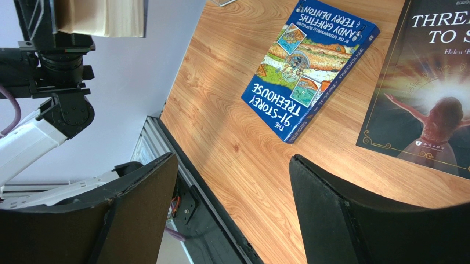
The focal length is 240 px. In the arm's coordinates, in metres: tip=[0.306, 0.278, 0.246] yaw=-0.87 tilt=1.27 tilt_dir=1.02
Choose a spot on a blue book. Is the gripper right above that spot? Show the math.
Blue book: pixel (308, 60)
Spot straight below the gripper: (359, 175)
Gap right in the image ≈ -0.038 m
Gap up in the image ≈ 0.171 m
Image right, in the arm's axes = (cos(yaw), sin(yaw)) = (cos(-0.87), sin(-0.87)) = (0.645, -0.764)
Image up, in the arm's axes = (-sin(yaw), cos(yaw)) = (0.764, 0.645)
Move = gap right · image right + gap up · image up = -0.038 · (0.645, -0.764) + 0.171 · (0.764, 0.645) = (0.106, 0.139) m
Target = tip + move = (0.306, 0.278) + (0.106, 0.139) = (0.412, 0.417) m
Distance to move = √(0.106² + 0.139²) = 0.175 m
Lined up (within 0.02 m)? 0.175 ≥ 0.02, so no
